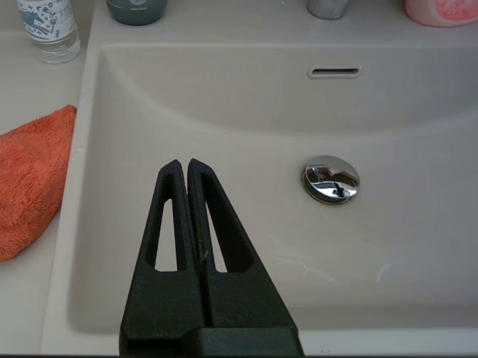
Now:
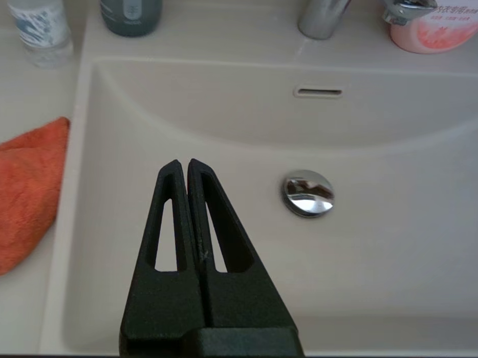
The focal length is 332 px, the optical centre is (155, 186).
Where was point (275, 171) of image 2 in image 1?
[293, 157]
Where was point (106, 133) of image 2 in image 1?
[114, 119]
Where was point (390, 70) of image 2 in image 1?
[409, 45]
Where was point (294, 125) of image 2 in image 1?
[309, 109]
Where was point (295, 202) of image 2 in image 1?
[317, 189]
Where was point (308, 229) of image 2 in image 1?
[333, 217]
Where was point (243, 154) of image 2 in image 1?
[257, 140]
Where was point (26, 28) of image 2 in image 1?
[33, 21]
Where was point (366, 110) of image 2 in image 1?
[386, 91]
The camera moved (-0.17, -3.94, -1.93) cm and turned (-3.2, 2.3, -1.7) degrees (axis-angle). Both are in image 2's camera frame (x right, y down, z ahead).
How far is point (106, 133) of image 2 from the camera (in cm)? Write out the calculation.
In image 1: (114, 119)
Lens distortion: small
Corrected for the turn = (114, 119) rotated by (3.2, -2.3, 1.7) degrees = (102, 98)
Parallax in y = 98 - 133 = -35 px
Pixels from centre = 98 - 186 = -88 px
Depth = (focal length * move down - pixels from centre * move ahead) / parallax = (332 * (-3.94) - (-88) * (-1.93)) / (-35) = (-1308.08 - 169.84) / (-35) = -1477.92 / (-35) = 42.2 cm
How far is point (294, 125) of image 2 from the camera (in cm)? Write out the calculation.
In image 1: (309, 109)
Lens distortion: small
Corrected for the turn = (309, 109) rotated by (3.2, -2.3, 1.7) degrees = (298, 95)
Parallax in y = 95 - 125 = -30 px
Pixels from centre = 95 - 186 = -91 px
Depth = (focal length * move down - pixels from centre * move ahead) / parallax = (332 * (-3.94) - (-91) * (-1.93)) / (-30) = (-1308.08 - 175.63) / (-30) = -1483.71 / (-30) = 49.5 cm
